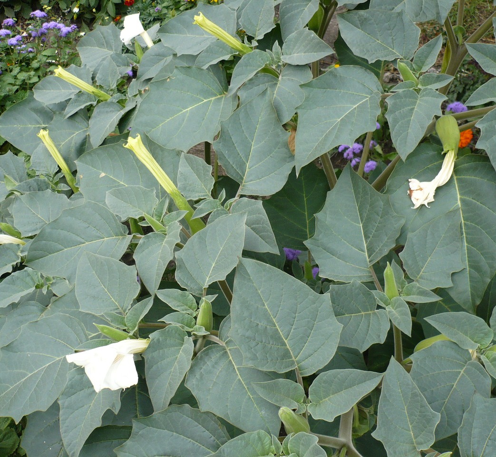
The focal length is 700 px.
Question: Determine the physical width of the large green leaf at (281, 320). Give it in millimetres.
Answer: 139mm

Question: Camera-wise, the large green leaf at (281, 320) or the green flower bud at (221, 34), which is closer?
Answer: the large green leaf

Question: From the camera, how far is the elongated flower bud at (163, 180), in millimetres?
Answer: 868mm

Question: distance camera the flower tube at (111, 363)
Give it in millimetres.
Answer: 738mm

